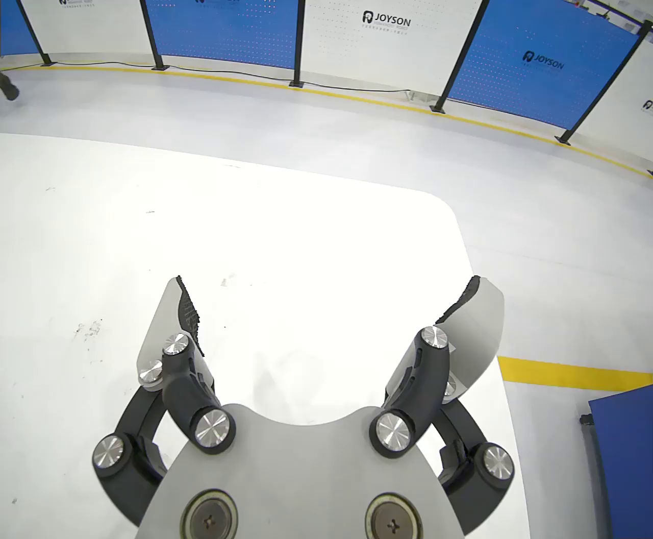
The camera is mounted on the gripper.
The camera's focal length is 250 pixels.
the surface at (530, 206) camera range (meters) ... 1.57
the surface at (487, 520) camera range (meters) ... 0.16
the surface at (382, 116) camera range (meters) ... 2.05
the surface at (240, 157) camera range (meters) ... 1.49
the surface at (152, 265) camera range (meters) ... 0.28
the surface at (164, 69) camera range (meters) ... 2.24
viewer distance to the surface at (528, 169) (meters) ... 1.86
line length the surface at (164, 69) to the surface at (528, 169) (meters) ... 3.41
